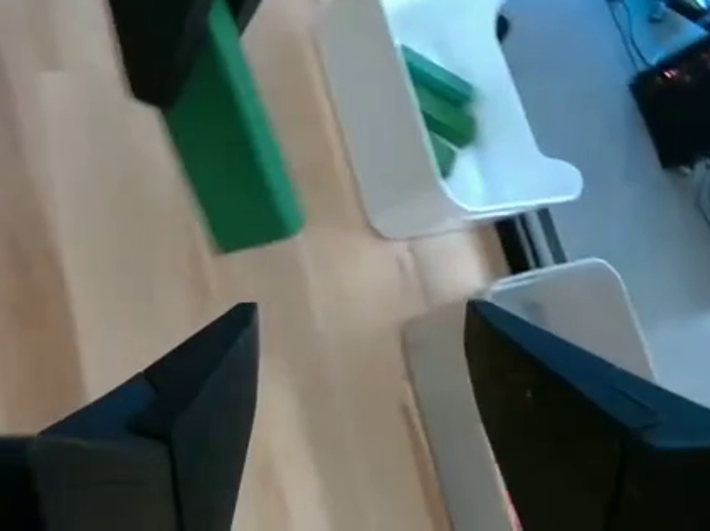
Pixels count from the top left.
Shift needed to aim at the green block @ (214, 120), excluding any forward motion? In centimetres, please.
left 4.2 centimeters, up 2.8 centimeters

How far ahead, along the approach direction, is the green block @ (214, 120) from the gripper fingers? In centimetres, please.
7.6 centimeters

